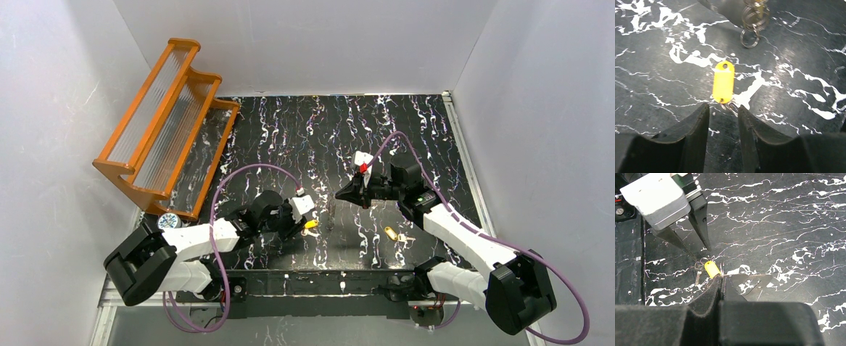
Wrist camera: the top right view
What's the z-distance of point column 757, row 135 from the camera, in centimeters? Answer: Approximately 7.5 cm.
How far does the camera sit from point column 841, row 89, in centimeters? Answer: The camera is 18.1 cm from point column 841, row 89.
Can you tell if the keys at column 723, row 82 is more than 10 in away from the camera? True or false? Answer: False.
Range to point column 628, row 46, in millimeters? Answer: Roughly 184 mm.
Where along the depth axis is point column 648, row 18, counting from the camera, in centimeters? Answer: Maybe 18.8 cm.
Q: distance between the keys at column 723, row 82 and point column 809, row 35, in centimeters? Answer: Estimated: 11.6 cm.
